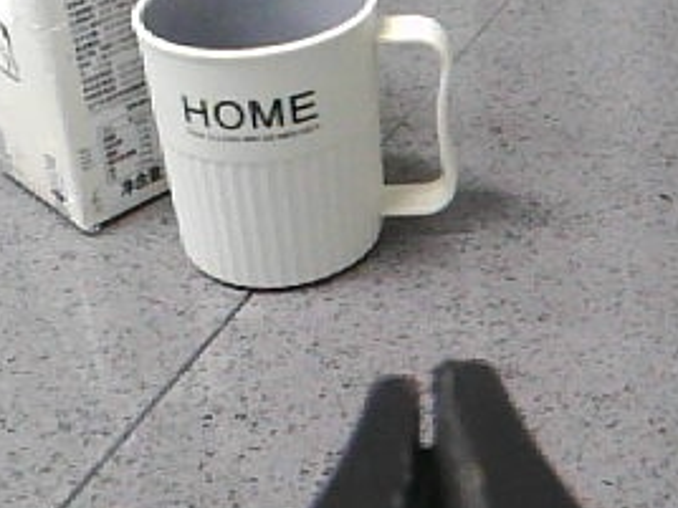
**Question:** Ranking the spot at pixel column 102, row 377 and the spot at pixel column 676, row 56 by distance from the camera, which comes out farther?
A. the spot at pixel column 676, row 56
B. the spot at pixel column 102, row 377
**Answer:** A. the spot at pixel column 676, row 56

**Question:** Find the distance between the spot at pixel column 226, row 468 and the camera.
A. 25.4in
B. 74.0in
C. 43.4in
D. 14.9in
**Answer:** D. 14.9in

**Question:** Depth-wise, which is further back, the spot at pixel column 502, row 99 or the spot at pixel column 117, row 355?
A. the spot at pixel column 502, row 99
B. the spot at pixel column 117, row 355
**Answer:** A. the spot at pixel column 502, row 99

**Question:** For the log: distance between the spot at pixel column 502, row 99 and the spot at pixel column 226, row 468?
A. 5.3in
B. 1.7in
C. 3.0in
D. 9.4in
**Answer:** D. 9.4in

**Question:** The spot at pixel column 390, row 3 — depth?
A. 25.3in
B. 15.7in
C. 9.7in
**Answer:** A. 25.3in

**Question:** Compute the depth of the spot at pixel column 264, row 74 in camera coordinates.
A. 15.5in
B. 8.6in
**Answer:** A. 15.5in

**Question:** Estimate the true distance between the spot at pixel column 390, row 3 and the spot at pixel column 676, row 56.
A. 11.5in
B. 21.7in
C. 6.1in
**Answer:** C. 6.1in

